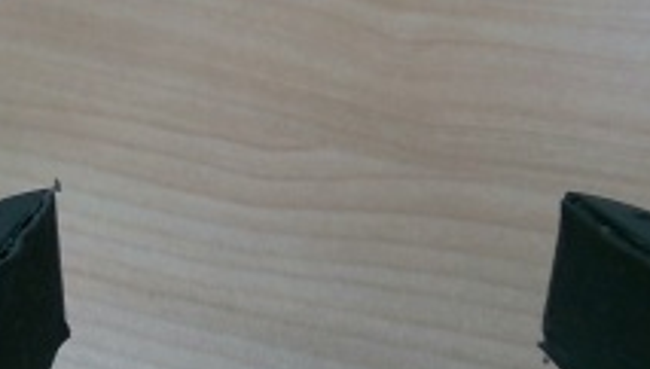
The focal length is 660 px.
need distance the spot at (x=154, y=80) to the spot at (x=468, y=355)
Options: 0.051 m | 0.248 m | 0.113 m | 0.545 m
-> 0.113 m
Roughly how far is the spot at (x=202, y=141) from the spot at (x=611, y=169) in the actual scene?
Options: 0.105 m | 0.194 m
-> 0.105 m
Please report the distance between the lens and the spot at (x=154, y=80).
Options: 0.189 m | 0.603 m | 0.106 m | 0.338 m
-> 0.189 m
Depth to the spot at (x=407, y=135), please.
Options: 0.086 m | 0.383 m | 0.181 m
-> 0.181 m
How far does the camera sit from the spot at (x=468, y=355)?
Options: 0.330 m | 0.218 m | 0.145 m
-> 0.145 m
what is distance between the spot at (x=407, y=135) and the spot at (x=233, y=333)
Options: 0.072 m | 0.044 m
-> 0.072 m
